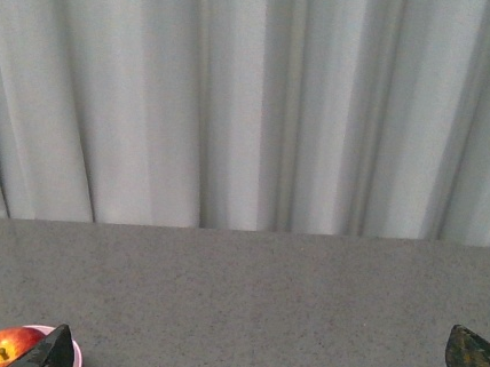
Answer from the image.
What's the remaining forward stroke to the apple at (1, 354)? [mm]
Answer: 210
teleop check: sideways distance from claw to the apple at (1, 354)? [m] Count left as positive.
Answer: 0.192
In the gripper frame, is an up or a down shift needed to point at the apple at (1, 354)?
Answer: down
